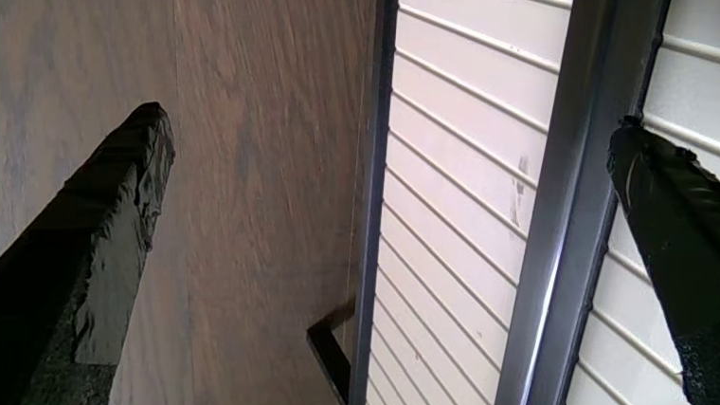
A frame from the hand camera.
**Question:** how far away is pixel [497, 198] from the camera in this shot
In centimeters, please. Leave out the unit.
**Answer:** 23.9

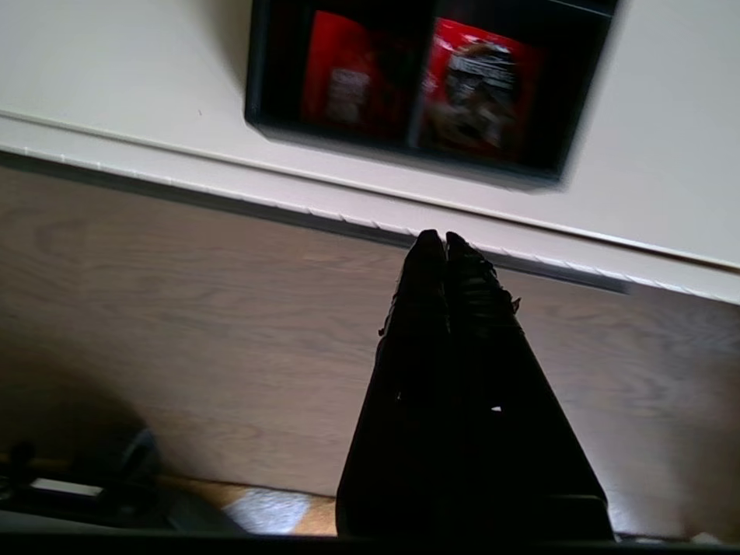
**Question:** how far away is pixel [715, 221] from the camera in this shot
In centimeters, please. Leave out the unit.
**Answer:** 30.2

